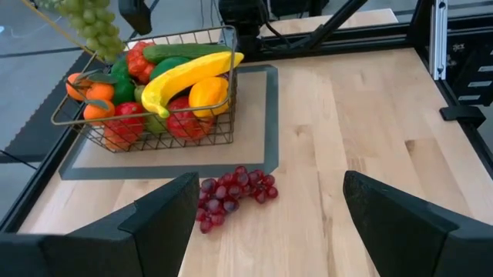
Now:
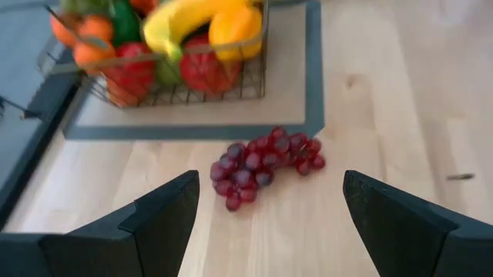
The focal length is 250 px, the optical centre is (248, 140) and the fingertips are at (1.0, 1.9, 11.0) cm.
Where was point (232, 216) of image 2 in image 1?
[205, 237]
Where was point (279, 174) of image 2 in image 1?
[242, 203]
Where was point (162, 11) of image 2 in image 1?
[155, 81]
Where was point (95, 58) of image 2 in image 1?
[99, 115]
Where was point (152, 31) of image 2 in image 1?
[147, 96]
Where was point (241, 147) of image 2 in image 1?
[213, 181]
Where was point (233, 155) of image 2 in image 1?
[206, 188]
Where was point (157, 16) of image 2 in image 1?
[151, 86]
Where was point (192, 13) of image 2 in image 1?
[179, 82]
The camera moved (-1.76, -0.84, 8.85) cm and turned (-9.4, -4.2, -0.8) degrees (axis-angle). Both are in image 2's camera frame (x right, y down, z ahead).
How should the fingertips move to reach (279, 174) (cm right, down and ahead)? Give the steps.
Match in image 1: (242, 203)
Lens distortion: small
Without the rotation = (242, 203) rotated by (9.4, 4.2, 0.8) degrees = (260, 161)
Shift in x = 260 - 279 = -19 px
Pixels from centre = 260 - 248 = 12 px
Depth = (focal length × move right - pixels from centre × move ahead) / shift = (250 × (-1.76) - 12 × 8.85) / (-19) = (-440 - 106.2) / (-19) = -546.2 / (-19) = 28.7 cm
Right of the camera = (x - centre x) × depth / focal length = (279 - 248) × 28.7 / 250 = 3.6 cm
Down from the camera = (y - centre y) × depth / focal length = (174 - 140) × 28.7 / 250 = 3.9 cm
Offset = (right, down, depth) - fingertips = (3.6, 3.9, 28.7) - (1.0, 1.9, 11.0) = (2.6, 2.0, 17.7) cm
Is that point where the fingertips would close? no
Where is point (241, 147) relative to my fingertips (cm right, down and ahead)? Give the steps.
Match in image 1: (213, 181)
Lens distortion: small
Without the rotation = (213, 181) rotated by (9.4, 4.2, 0.8) degrees = (232, 139)
Shift in x = 232 - 241 = -9 px, too small to triangulate
Estimated depth ≈ 27.3 cm
Right of the camera = (x - centre x) × depth / focal length = (241 - 248) × 27.3 / 250 = -0.8 cm
Down from the camera = (y - centre y) × depth / focal length = (147 - 140) × 27.3 / 250 = 0.8 cm
Offset = (right, down, depth) - fingertips = (-0.8, 0.8, 27.3) - (1.0, 1.9, 11.0) = (-1.8, -1.1, 16.3) cm
Is that point where the fingertips would close? no
